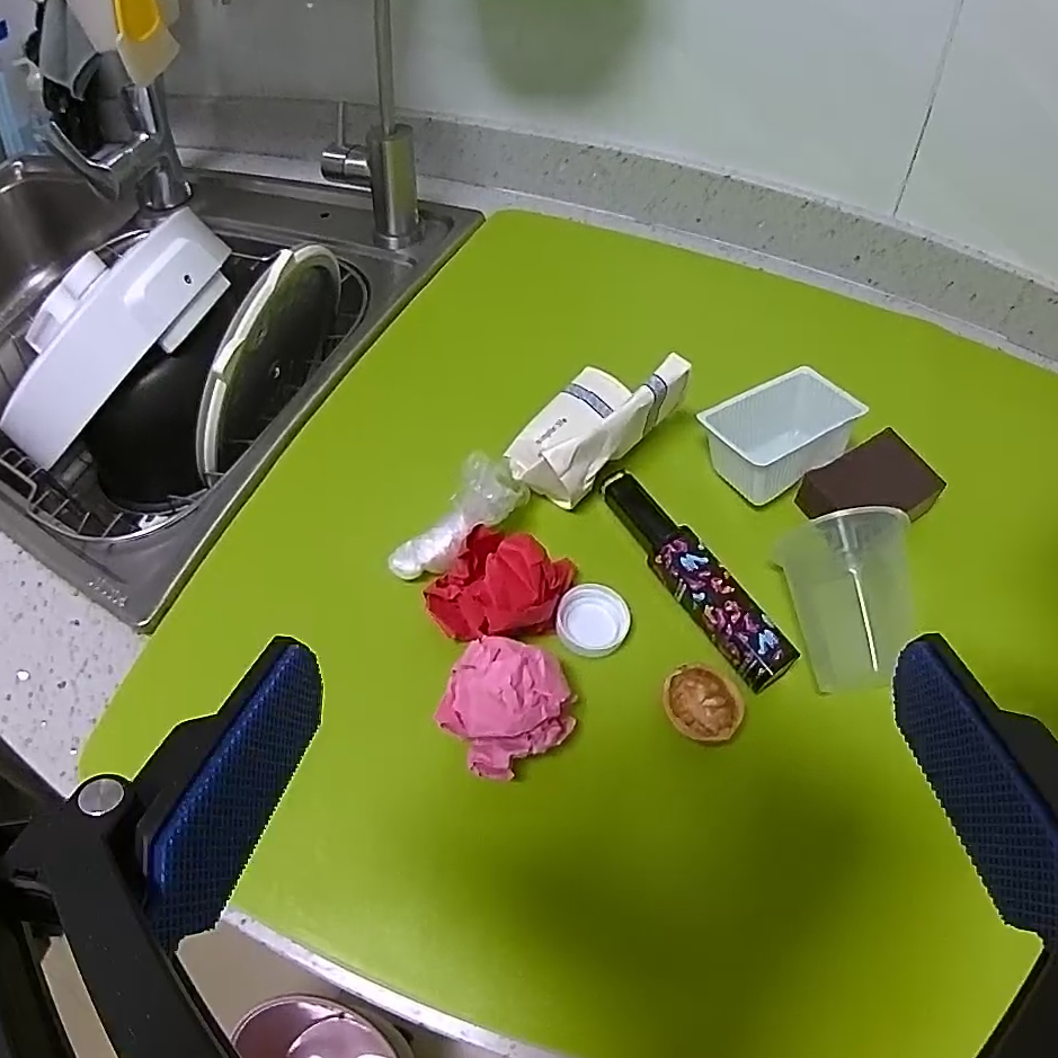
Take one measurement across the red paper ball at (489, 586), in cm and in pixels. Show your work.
True span: about 5.1 cm
Endpoints: (450, 561), (550, 624)
Apparent span = sqrt((550 - 450)^2 + (624 - 561)^2) = 118 px
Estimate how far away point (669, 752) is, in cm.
26.9
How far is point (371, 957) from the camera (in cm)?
19.8
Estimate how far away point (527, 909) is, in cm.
22.0
